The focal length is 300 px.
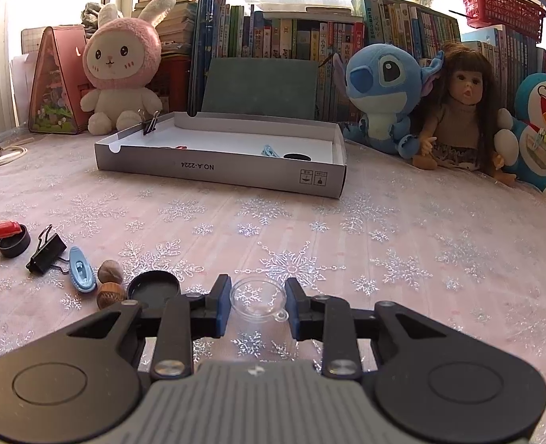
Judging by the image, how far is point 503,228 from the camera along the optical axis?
267 millimetres

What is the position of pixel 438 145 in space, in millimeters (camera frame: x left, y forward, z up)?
(-284, 440, 126)

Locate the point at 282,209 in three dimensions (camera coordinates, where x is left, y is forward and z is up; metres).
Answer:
(-0.009, 0.270, 0.011)

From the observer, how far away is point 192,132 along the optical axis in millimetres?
490

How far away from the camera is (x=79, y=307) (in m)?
0.150

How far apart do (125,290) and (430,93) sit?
1.690 ft

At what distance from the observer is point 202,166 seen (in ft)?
0.984

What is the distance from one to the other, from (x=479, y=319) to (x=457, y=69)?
1.339ft

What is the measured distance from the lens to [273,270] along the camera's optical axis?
0.652 ft

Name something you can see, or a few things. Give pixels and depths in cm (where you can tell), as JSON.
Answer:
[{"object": "worktop", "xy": [400, 237], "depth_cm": 24.4}, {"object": "clear dish", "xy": [257, 296]}]

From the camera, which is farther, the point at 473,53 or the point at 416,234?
the point at 473,53

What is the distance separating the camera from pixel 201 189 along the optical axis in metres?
0.295

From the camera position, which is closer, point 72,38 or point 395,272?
point 395,272

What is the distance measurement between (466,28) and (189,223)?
29.61 inches

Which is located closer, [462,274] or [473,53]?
[462,274]

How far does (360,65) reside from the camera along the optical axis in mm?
404

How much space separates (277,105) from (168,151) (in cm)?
27.9

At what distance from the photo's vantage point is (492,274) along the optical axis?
20.1cm
